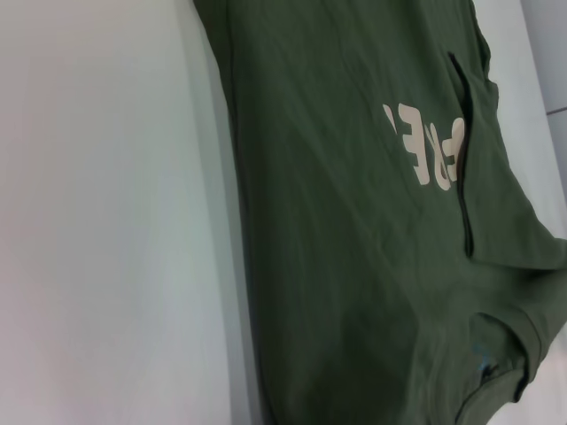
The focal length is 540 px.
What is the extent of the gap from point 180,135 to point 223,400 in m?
0.094

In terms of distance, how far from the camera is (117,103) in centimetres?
17.3

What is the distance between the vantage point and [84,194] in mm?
158

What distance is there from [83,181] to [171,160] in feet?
0.118

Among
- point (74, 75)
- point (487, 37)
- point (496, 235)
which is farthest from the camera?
point (487, 37)

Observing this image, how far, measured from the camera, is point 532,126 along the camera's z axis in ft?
2.469

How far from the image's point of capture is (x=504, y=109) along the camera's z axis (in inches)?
24.40

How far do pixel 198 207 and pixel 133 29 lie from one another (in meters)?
0.064

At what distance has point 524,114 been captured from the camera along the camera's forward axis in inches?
28.08

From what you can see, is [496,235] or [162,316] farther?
[496,235]

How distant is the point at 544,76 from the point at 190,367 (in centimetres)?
90.9

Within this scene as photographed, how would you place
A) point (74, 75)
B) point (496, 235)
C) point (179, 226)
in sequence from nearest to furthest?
point (74, 75) → point (179, 226) → point (496, 235)

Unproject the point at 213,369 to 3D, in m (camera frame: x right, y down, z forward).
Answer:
(-0.022, 0.053, 0.185)

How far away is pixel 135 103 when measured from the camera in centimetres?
17.9

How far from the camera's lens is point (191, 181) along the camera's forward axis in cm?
19.3

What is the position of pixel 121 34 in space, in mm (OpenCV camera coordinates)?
(-52, -60, 180)

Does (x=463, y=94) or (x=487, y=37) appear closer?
(x=463, y=94)

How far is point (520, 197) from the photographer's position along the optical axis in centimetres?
49.9

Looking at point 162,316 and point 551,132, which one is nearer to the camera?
point 162,316

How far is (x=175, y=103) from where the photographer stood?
7.66 inches

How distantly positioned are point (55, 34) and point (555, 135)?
2.969 ft

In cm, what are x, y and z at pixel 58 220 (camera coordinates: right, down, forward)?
(-6.1, 0.1, 15.0)

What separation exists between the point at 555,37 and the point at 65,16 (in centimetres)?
92.5
